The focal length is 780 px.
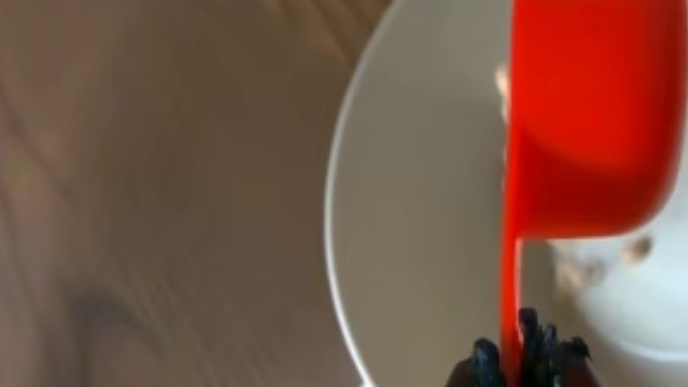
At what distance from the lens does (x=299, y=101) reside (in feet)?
1.36

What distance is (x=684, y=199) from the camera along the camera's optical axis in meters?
0.22

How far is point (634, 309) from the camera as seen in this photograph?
222mm

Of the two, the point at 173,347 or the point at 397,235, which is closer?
the point at 397,235

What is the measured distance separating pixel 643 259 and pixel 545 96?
141 millimetres

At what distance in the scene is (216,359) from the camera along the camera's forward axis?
0.41 m

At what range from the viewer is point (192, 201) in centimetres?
45.9

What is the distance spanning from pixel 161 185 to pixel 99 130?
91 millimetres

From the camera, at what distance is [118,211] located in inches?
20.02

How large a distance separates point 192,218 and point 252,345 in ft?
0.30

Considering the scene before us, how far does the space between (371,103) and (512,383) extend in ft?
0.52

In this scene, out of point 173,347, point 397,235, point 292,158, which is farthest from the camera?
point 173,347

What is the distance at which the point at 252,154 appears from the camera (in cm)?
43.3

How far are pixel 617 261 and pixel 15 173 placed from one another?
500 mm

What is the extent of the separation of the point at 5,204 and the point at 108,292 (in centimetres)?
16.5

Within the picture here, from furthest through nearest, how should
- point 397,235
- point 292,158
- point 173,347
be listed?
point 173,347
point 292,158
point 397,235

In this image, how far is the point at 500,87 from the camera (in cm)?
25.5

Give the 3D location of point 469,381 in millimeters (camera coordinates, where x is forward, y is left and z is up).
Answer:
(91, -15, -22)

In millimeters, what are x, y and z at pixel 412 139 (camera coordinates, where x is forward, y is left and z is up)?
(246, -22, 17)

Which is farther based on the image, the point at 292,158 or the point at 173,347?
the point at 173,347

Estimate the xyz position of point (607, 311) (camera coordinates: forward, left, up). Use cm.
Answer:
(22.7, -8.0, -3.6)

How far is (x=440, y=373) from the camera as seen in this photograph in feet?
0.71
